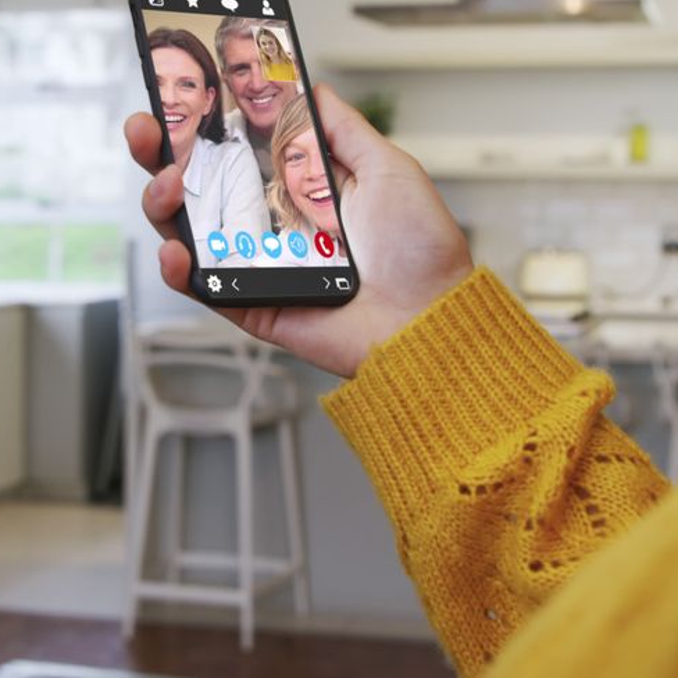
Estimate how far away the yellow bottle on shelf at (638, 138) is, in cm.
664.5
